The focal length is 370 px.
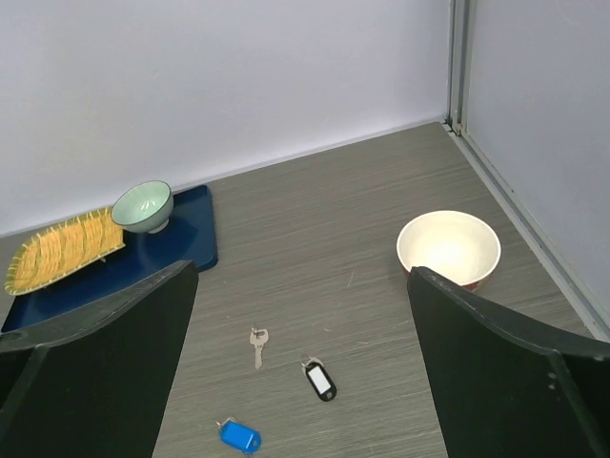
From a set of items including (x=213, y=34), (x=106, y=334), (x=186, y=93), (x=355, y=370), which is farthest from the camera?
(x=186, y=93)

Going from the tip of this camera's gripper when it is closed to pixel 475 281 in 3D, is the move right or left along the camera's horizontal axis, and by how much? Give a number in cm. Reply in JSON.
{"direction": "right", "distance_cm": 18.1}

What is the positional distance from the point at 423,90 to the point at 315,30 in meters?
0.234

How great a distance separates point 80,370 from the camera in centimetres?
7.6

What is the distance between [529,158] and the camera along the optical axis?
0.500 m

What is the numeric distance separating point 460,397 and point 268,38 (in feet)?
2.061

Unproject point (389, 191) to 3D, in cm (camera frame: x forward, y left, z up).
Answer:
(60.6, -13.4, 6.0)

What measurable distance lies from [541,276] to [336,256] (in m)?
0.259

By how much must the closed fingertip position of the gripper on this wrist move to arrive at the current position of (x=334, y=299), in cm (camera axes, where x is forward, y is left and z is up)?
(34.4, -3.9, -7.5)

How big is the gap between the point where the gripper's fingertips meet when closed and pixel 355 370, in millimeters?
314

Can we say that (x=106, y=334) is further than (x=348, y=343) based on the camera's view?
No

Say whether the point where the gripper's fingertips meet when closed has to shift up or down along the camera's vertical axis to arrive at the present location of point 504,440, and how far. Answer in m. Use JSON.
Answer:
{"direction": "down", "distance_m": 0.028}

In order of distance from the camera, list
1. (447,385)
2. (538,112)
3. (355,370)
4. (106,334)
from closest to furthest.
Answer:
(106,334), (447,385), (355,370), (538,112)

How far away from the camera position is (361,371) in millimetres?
420

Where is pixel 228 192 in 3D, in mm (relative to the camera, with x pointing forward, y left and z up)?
(704, 147, 68)

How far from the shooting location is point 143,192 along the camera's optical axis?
0.687 meters

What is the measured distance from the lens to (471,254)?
0.439 metres

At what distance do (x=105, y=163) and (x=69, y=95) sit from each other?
140 millimetres

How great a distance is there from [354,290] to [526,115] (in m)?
0.322

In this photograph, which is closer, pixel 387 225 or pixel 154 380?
pixel 154 380

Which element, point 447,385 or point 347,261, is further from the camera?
point 347,261

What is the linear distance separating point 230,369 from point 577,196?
0.455m

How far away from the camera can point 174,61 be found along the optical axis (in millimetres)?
616

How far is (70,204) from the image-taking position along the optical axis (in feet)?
2.600

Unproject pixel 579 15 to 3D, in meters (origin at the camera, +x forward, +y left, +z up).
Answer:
(0.358, -0.264, 0.206)

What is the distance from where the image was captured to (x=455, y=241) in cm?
45.7

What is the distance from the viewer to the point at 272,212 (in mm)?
637
